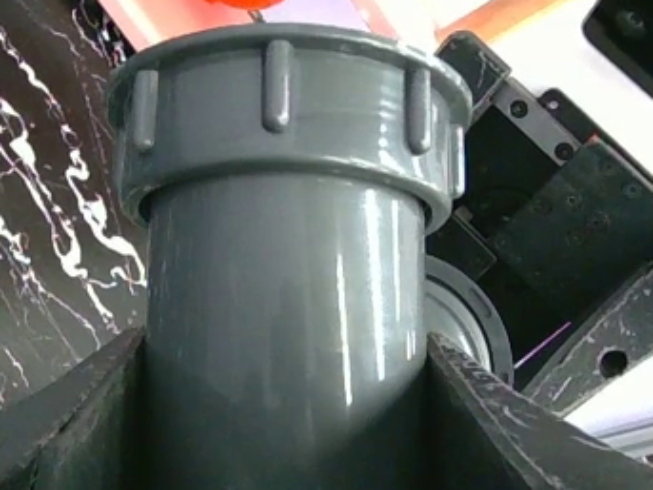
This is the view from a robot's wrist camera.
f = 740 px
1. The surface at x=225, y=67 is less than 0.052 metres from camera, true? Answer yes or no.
No.
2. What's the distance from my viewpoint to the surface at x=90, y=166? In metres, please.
It's about 0.497 metres away.
